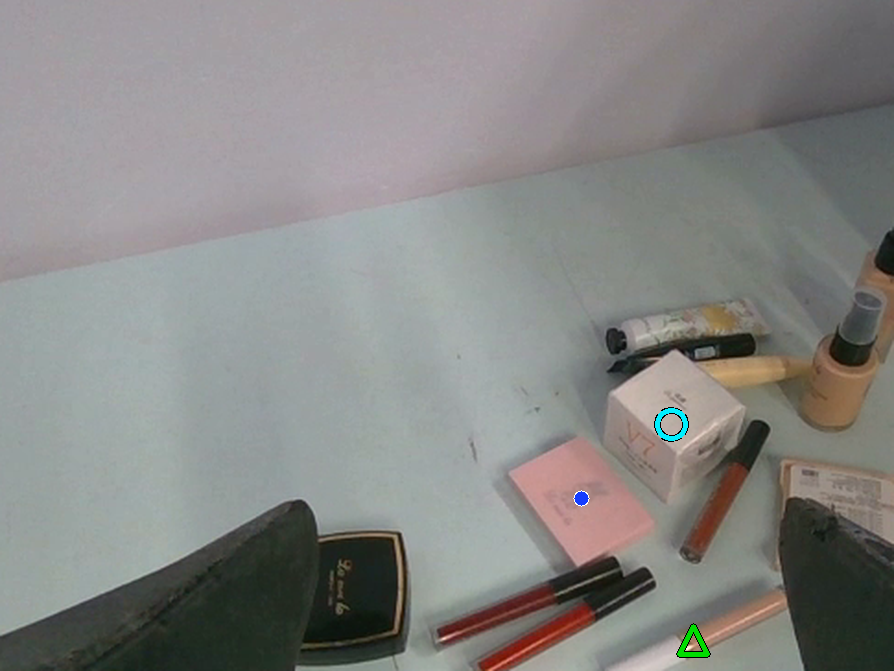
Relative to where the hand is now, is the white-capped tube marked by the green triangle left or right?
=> right
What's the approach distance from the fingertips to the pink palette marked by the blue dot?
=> 17.0 centimeters
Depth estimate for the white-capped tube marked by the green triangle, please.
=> 39.1 centimeters
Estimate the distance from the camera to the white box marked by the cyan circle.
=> 43.3 centimeters
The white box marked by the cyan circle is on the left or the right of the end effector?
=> right
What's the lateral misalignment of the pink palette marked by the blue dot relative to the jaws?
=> 1.7 centimeters to the right
